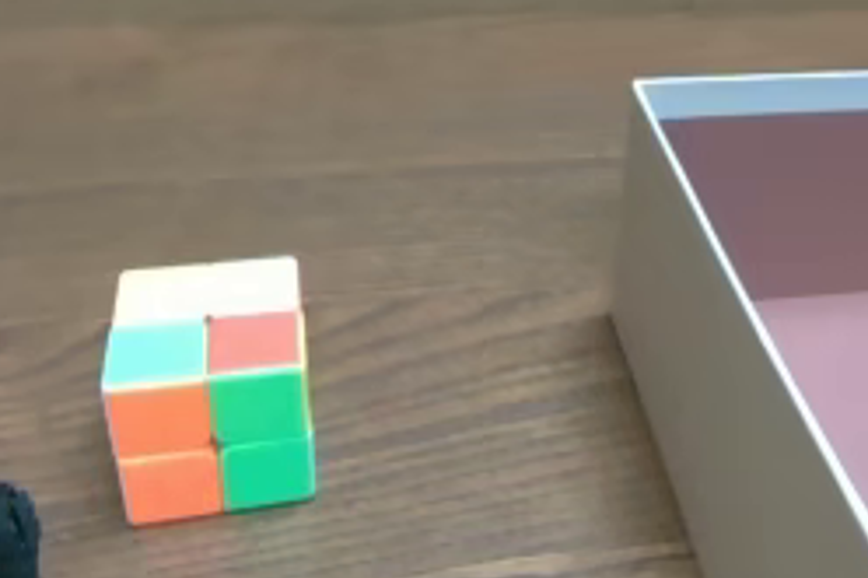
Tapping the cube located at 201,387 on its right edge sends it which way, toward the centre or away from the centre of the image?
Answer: away from the centre
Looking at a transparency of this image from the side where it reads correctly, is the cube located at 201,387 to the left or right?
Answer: left
